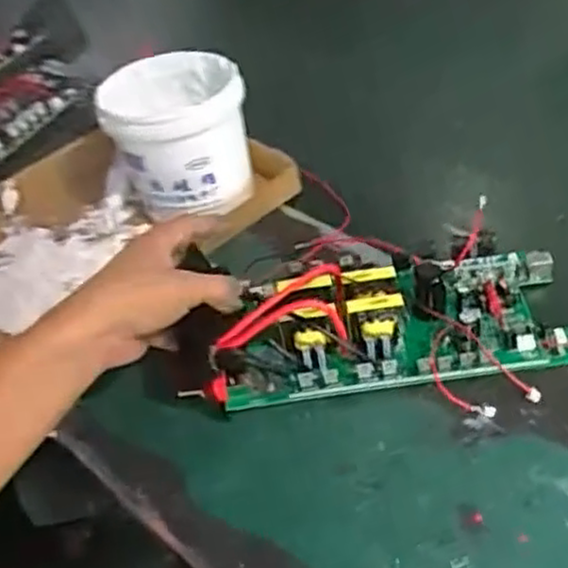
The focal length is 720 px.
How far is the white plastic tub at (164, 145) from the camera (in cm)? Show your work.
Opposite edges: (173, 52), (173, 217)
True span: about 15.3 cm
Span in pixels = 217 - 52 = 165 px
Distance = focal length * true span / span in pixels = 720 * 15.3 / 165 = 66.8 cm
